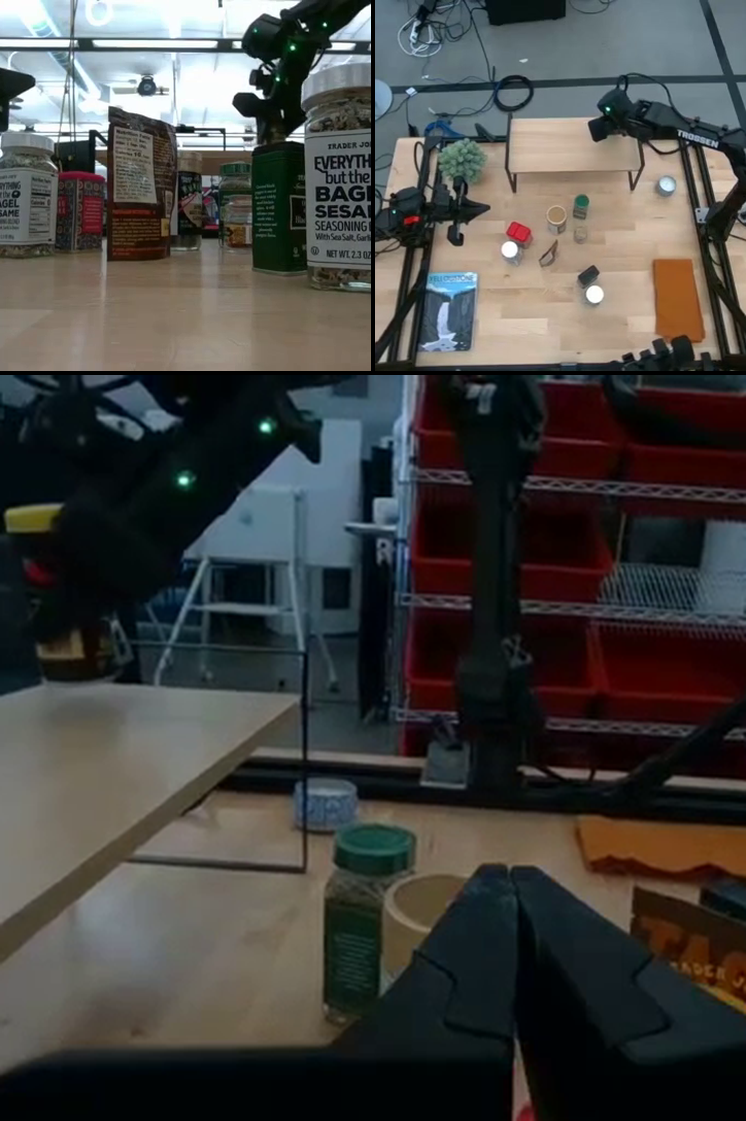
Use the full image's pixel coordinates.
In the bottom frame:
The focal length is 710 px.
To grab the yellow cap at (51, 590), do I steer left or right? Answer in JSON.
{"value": "left"}

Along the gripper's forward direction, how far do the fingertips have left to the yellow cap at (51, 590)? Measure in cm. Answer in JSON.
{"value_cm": 34.1}

